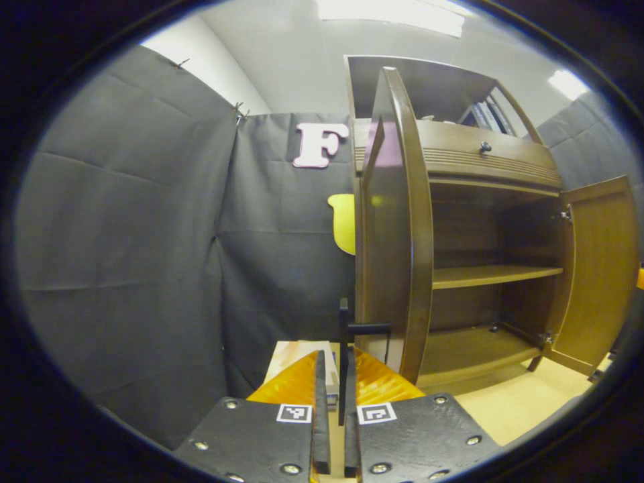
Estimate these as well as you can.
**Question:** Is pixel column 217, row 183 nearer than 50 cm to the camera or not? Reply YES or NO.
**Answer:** NO.

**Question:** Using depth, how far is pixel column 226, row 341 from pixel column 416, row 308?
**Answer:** About 103.7 cm apart.

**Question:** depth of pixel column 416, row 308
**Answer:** It's roughly 11.6 cm from the lens.

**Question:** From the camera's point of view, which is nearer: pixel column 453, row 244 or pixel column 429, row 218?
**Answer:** Pixel column 429, row 218, I think.

